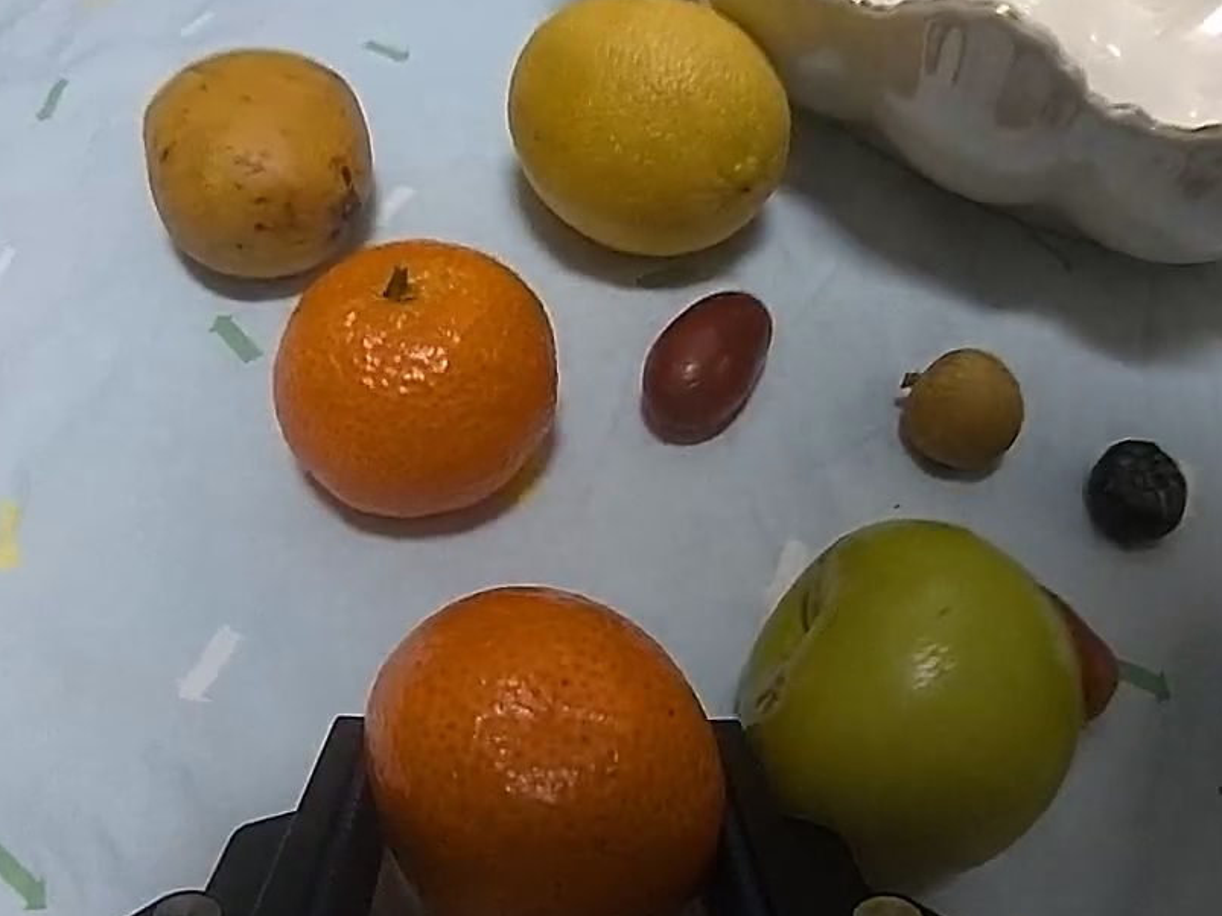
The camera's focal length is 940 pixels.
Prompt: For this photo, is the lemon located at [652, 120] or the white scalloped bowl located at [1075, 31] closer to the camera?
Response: The lemon

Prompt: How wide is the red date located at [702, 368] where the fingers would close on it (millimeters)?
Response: 20mm

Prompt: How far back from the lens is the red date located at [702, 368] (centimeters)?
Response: 16.1cm

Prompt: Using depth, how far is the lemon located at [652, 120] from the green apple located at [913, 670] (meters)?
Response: 0.109m

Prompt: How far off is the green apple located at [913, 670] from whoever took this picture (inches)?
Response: 4.0in

